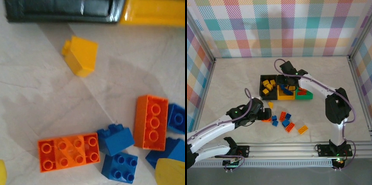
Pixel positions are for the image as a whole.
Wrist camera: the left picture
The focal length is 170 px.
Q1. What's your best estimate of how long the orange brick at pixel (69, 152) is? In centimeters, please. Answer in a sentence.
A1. The true length of the orange brick at pixel (69, 152), not its pixel size, is 6.3cm.

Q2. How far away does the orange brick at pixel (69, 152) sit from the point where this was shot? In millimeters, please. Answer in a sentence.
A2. From the lens, the orange brick at pixel (69, 152) is about 173mm away.

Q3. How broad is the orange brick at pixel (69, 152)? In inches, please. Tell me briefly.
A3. The orange brick at pixel (69, 152) has a width of 1.2in.

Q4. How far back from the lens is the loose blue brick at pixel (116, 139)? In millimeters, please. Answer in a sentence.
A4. The loose blue brick at pixel (116, 139) lies at roughly 176mm from the camera.

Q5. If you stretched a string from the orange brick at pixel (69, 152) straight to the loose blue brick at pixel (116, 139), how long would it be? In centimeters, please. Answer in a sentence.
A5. Measured in 3D, the distance from the orange brick at pixel (69, 152) to the loose blue brick at pixel (116, 139) is 5.0cm.

